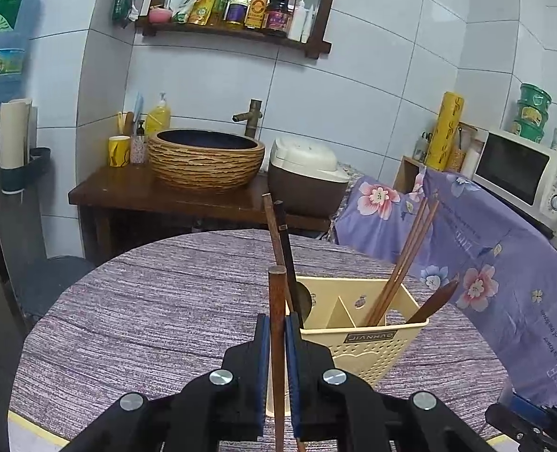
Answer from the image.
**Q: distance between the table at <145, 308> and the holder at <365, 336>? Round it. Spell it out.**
Thirty-one centimetres.

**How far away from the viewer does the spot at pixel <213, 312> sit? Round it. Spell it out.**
Forty-one centimetres.

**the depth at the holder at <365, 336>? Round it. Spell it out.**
Twenty-three centimetres.

